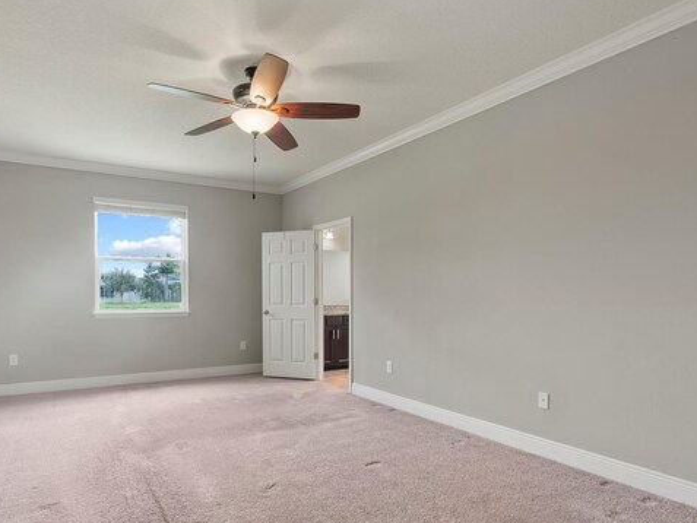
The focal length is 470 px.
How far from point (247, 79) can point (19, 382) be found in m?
4.33

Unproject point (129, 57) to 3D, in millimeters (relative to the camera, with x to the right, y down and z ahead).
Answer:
(-1462, -1354, 3016)

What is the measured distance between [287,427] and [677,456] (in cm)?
268

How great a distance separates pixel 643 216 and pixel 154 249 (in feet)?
17.4

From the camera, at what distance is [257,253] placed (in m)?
6.82

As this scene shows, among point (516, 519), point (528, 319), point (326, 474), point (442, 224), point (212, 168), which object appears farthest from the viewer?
point (212, 168)

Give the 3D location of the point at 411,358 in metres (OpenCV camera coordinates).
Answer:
(0.60, 0.95, 4.62)

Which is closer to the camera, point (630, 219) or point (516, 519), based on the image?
point (516, 519)

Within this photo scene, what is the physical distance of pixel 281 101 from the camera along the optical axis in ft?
12.7

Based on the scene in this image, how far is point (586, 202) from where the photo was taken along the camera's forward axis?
10.6 ft

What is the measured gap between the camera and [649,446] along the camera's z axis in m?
2.88

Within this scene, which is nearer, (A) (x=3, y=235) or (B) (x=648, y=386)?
(B) (x=648, y=386)

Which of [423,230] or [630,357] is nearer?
[630,357]

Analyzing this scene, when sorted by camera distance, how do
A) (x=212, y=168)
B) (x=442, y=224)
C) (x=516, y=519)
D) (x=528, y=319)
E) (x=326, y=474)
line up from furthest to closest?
1. (x=212, y=168)
2. (x=442, y=224)
3. (x=528, y=319)
4. (x=326, y=474)
5. (x=516, y=519)

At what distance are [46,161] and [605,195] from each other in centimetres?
562

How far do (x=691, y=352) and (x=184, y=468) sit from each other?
3109 millimetres

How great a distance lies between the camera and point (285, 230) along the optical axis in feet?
22.9

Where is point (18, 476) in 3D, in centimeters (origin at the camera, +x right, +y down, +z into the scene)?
(-211, 138, 278)

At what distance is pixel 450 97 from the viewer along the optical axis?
12.8ft

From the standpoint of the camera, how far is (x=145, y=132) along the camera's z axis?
4422 mm

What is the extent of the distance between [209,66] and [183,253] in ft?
11.7

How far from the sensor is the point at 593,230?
319 cm

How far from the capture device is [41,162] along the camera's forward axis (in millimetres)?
5191
